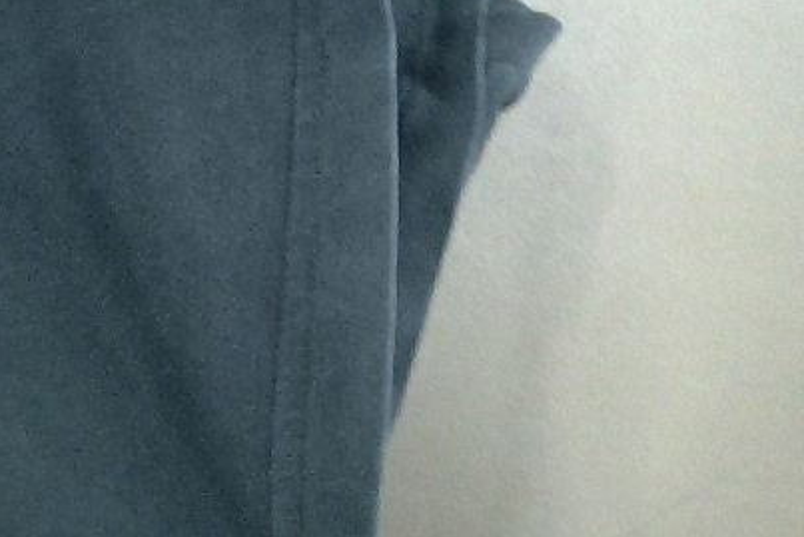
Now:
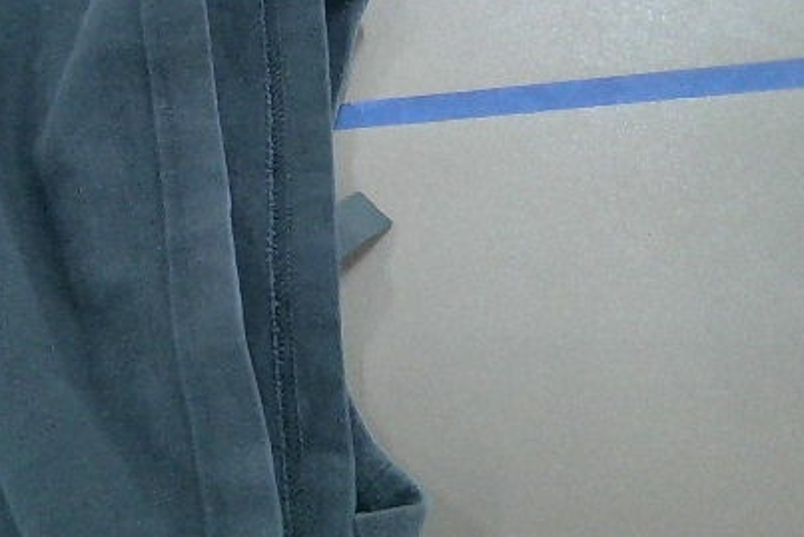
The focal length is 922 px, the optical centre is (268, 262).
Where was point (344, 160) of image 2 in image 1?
out of view
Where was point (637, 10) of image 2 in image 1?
out of view
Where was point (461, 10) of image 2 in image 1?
out of view
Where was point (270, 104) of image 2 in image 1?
out of view
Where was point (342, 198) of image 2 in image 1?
out of view
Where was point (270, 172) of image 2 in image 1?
out of view
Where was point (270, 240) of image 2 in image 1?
out of view
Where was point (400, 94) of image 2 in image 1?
out of view
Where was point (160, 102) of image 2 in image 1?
out of view
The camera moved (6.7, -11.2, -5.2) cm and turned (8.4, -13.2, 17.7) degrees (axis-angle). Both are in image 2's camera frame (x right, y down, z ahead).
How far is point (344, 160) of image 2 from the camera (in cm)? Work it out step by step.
In image 1: out of view, so can't triangulate
Depth ~ 31.0 cm
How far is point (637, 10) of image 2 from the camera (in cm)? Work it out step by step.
In image 1: out of view, so can't triangulate
Depth ~ 30.5 cm
